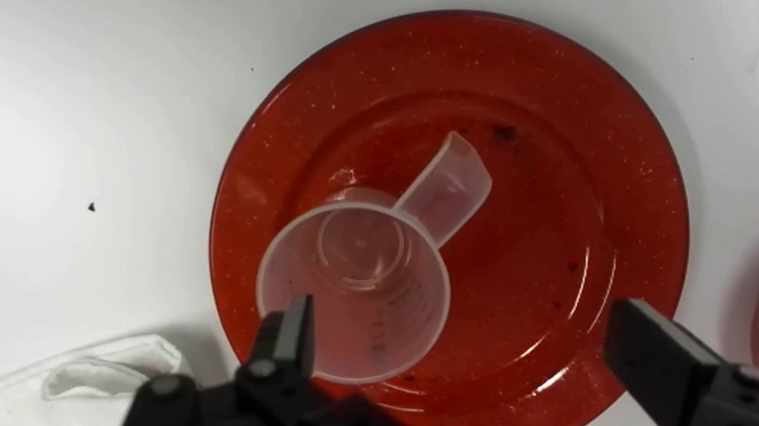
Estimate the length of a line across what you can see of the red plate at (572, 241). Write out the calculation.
Real size ≈ 24.8 cm
Edges: (241, 133), (674, 308)
Apparent size = √((674 − 241)² + (308 − 133)²) = 467 px
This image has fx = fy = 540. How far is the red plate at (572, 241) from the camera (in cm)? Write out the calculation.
Distance from the camera = focal length × real size ÷ apparent size = 540 × 24.8 ÷ 467 = 28.7 cm
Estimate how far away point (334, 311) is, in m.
0.303
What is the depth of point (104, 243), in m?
0.329
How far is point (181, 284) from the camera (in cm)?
33.3
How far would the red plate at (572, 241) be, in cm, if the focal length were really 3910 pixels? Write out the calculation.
Distance from the camera = focal length × real size ÷ apparent size = 3910 × 24.8 ÷ 467 = 207.6 cm
